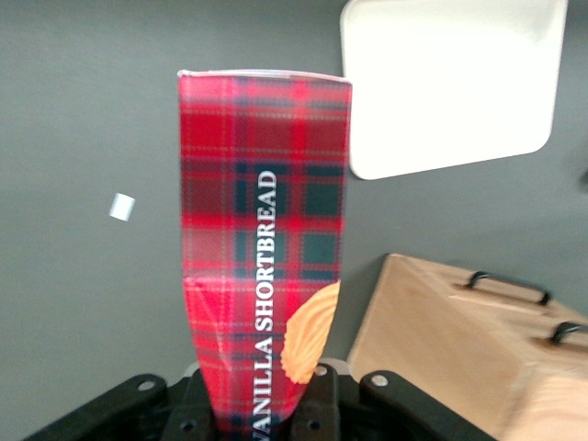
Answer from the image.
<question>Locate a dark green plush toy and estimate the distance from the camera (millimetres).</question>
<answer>I can't tell, because I don't see any dark green plush toy.</answer>
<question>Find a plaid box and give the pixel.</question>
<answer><265, 239></answer>
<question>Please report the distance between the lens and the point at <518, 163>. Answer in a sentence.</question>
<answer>It's about 644 mm away.</answer>
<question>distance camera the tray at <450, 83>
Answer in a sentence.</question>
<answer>The camera is 565 mm from the tray at <450, 83>.</answer>
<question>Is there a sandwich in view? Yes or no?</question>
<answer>No</answer>
